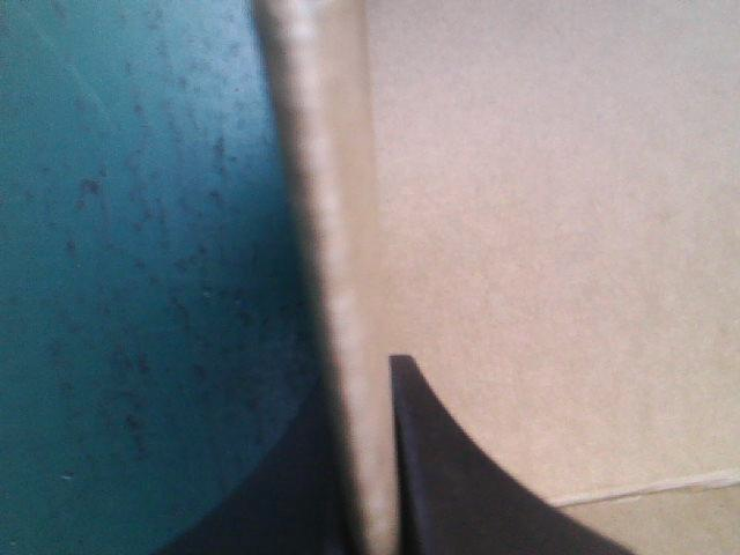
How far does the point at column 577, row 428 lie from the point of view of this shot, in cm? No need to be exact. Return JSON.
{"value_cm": 21}
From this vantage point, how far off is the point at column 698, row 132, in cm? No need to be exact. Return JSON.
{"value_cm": 20}
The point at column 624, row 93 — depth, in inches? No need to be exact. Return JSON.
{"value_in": 8}
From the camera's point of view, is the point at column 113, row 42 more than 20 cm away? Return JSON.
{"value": false}
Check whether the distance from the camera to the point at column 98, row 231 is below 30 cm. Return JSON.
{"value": true}
